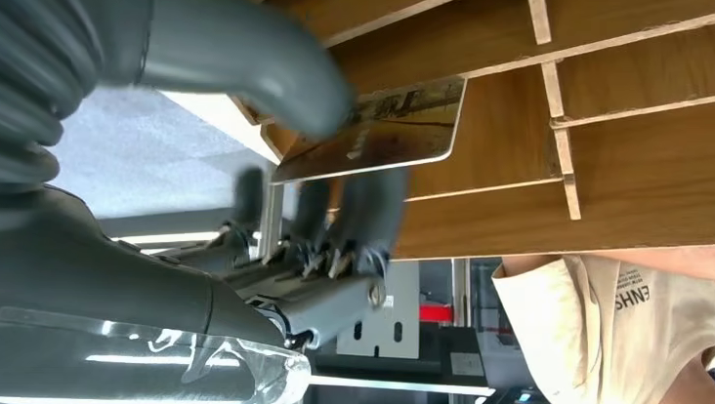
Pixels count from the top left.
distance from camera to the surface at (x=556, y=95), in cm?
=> Roughly 12.2 cm.
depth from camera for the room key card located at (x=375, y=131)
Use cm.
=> Roughly 11.3 cm.
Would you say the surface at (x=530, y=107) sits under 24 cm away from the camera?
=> Yes.
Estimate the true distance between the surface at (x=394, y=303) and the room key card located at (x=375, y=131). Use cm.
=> Roughly 95.7 cm.
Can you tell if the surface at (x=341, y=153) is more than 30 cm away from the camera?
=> No.
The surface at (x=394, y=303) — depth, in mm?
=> Roughly 1029 mm.
